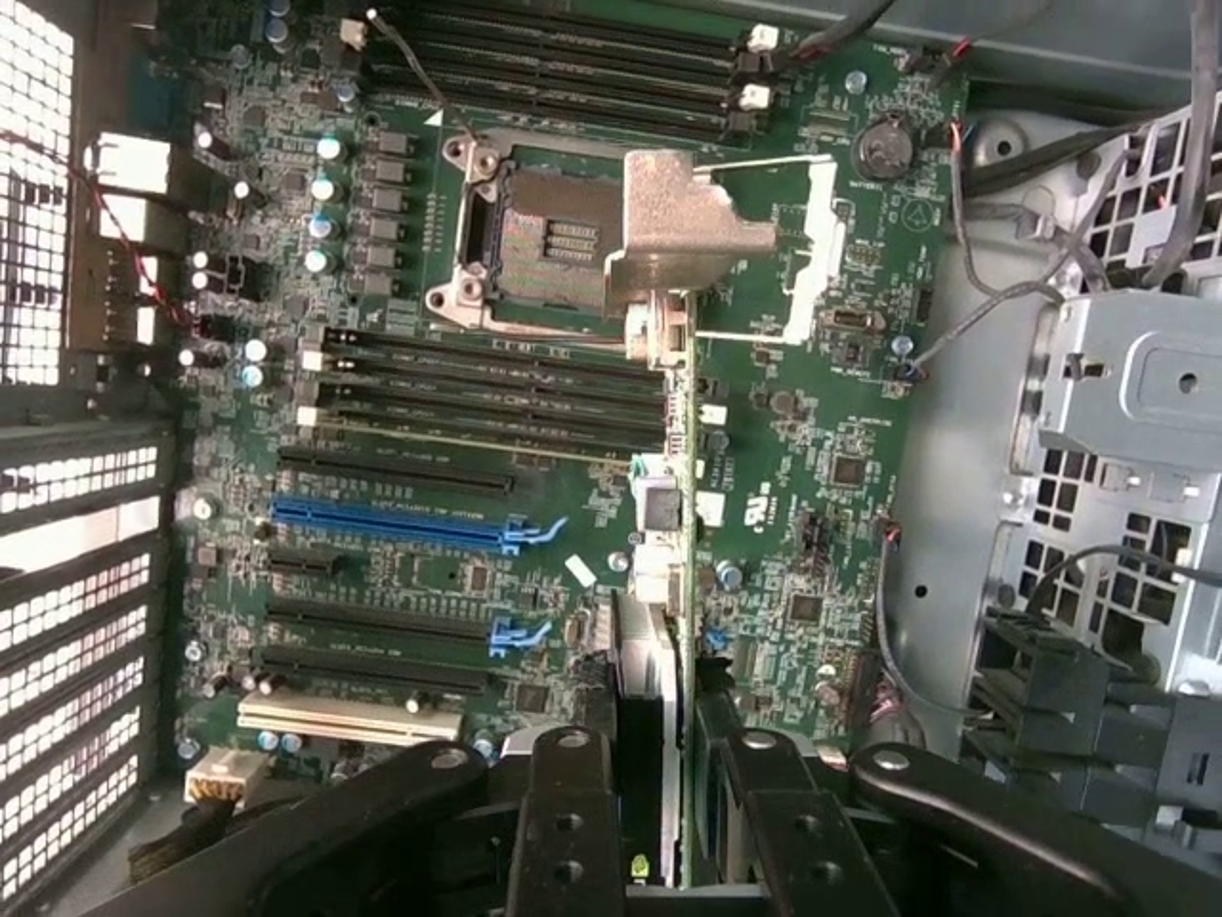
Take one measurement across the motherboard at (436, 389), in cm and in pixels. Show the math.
Real size ≈ 28.7 cm
Edges: (180, 389), (907, 389)
Apparent size = 907 - 180 = 727 px
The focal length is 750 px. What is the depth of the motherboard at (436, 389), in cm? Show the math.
Distance from the camera = focal length × real size / apparent size = 750 × 28.7 / 727 = 29.6 cm
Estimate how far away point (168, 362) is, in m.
0.286
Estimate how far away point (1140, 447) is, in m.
0.223
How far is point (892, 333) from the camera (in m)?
0.296
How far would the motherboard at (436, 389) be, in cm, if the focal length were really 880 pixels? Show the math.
Distance from the camera = focal length × real size / apparent size = 880 × 28.7 / 727 = 34.7 cm
